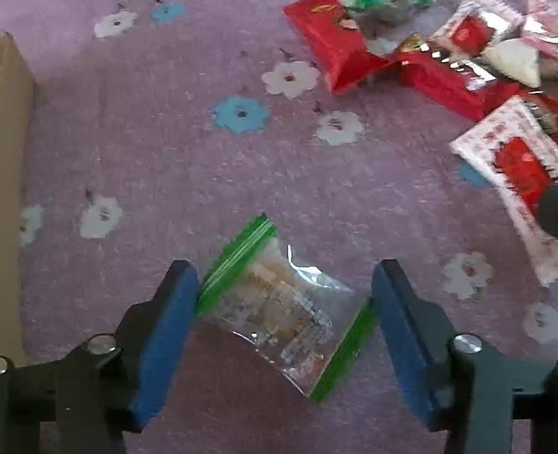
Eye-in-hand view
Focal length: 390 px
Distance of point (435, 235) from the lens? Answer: 139 millimeters
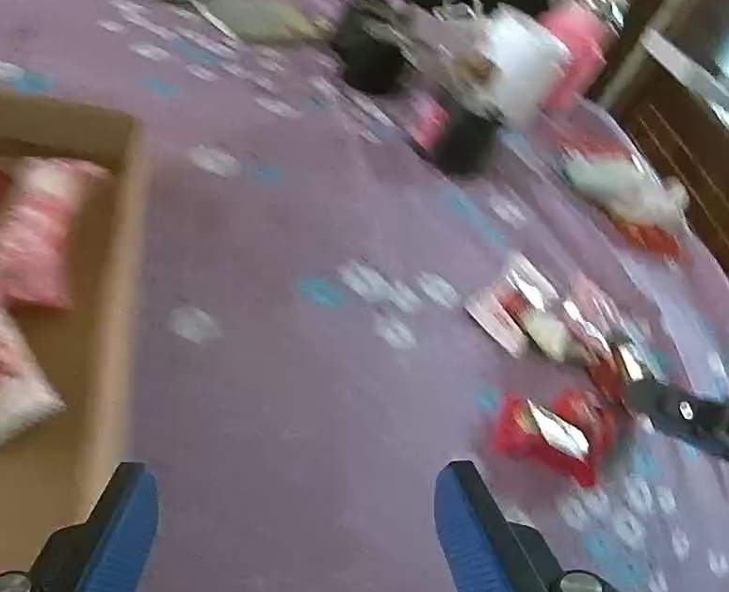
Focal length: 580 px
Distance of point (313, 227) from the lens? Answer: 328 millimeters
